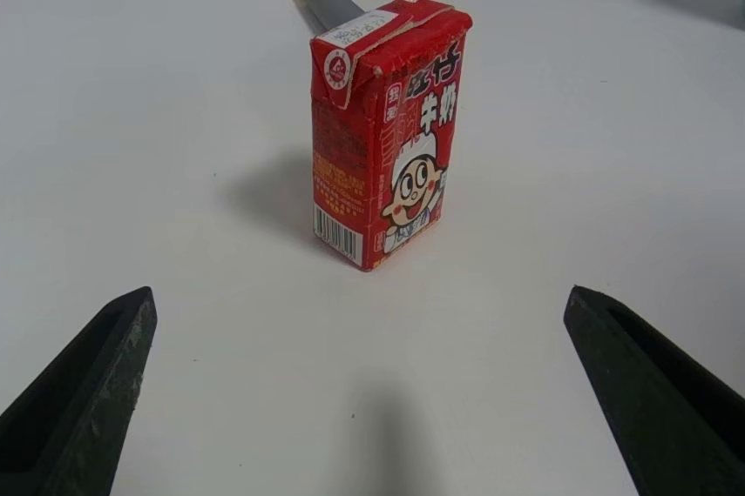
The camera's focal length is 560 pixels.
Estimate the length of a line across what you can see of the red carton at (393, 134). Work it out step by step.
True size ≈ 6.4 cm
Opposite edges: (311, 121), (452, 144)
Apparent size = sqrt((452 - 311)^2 + (144 - 121)^2) = 143 px
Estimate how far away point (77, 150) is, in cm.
33.9
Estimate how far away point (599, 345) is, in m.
0.132
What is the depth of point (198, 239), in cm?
29.0
